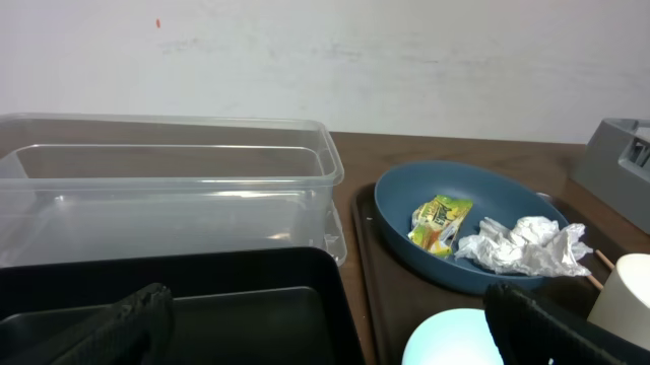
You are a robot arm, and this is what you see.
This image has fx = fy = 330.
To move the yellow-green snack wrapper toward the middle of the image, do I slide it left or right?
Left
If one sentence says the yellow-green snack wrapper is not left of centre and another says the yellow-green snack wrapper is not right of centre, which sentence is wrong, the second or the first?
The second
